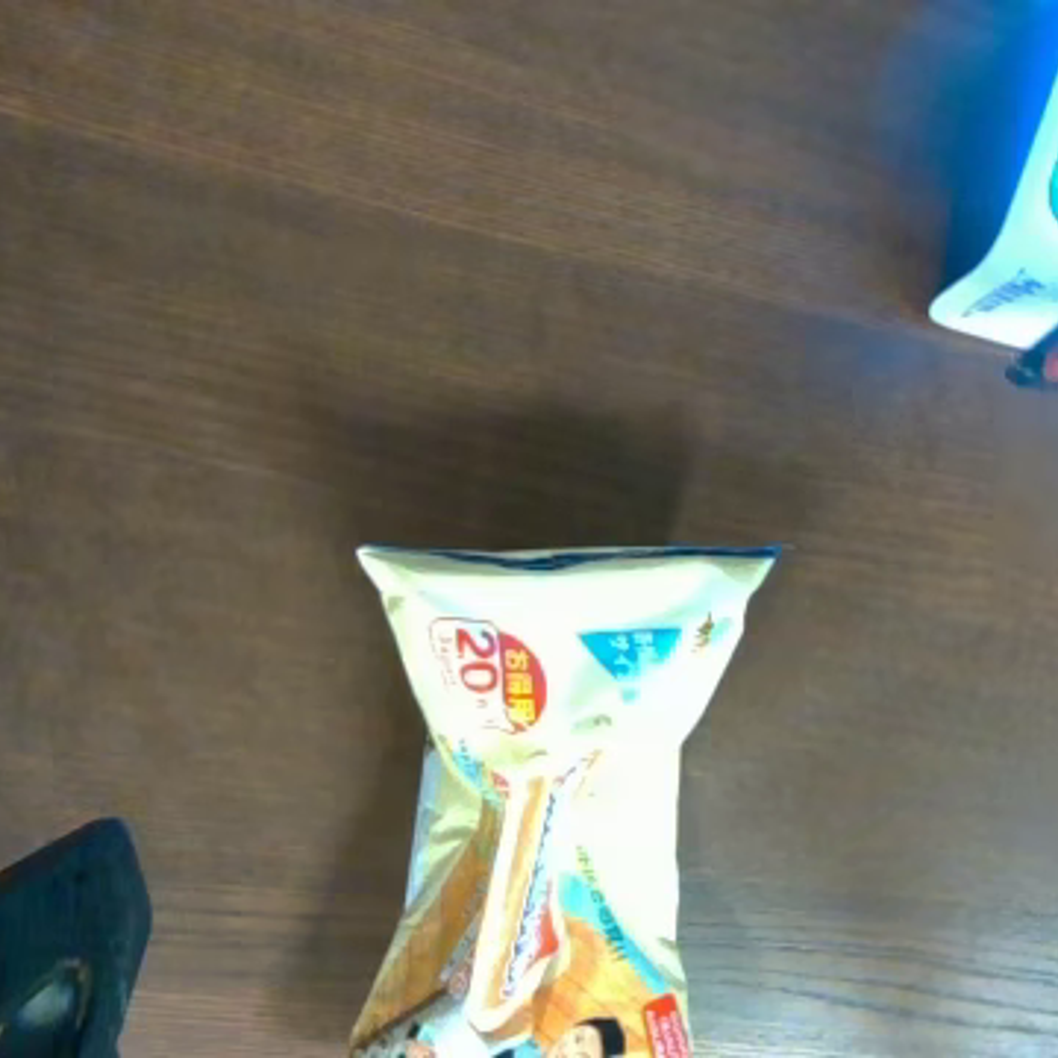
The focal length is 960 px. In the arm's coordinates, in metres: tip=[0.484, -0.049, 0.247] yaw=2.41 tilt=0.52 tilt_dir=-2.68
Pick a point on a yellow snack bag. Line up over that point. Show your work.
Yellow snack bag: pixel (568, 645)
Going straight down, the gripper lands at: (484, 662)
Offset right in the picture: about 0.025 m
Offset up in the picture: about 0.004 m
Picture right, in the arm's axes = (cos(yaw), sin(yaw)) = (cos(2.41), sin(2.41)) = (-0.744, 0.668)
Picture up, in the arm's axes = (-sin(yaw), cos(yaw)) = (-0.668, -0.744)
Move = offset right * picture right + offset up * picture up = 0.025 * (-0.744, 0.668) + 0.004 * (-0.668, -0.744) = (-0.021, 0.014) m
New position = tip + move = (0.484, -0.049) + (-0.021, 0.014) = (0.463, -0.035) m
Length of the move = sqrt((-0.021)^2 + 0.014^2) = 0.025 m
Lined up to begin with (within 0.02 m)? 0.025 >= 0.02, so no
